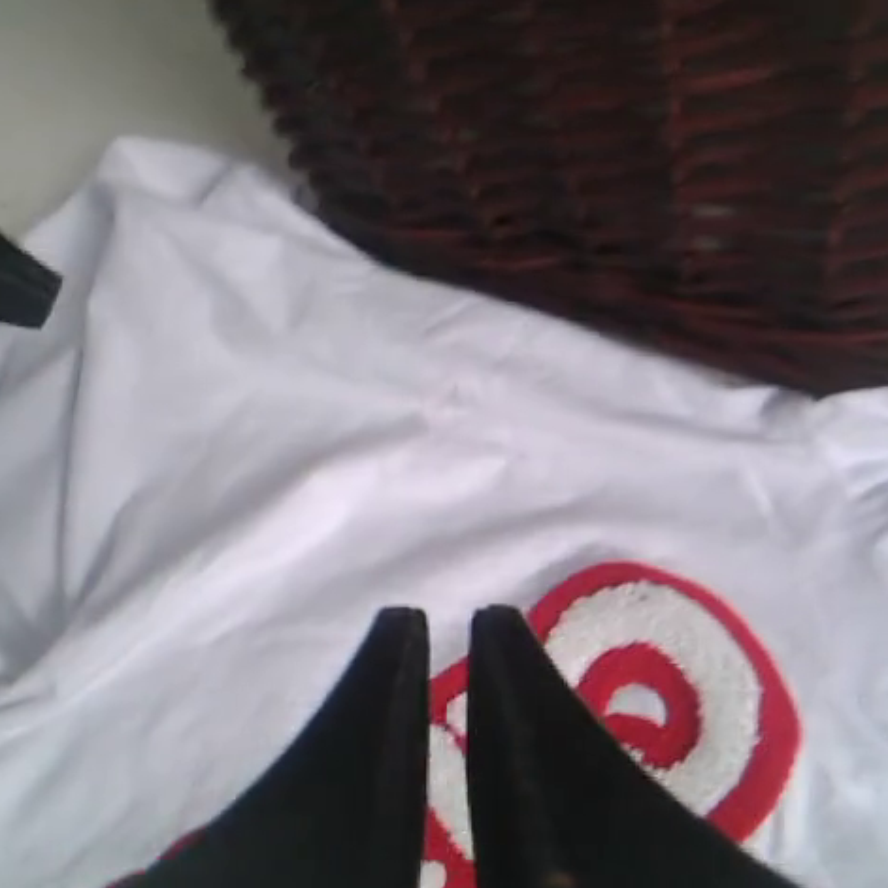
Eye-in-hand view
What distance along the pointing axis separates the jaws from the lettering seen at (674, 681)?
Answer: 13.3 cm
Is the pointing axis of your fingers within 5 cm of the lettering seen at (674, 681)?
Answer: Nope
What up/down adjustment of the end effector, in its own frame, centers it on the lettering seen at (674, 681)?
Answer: Down 9.7 cm
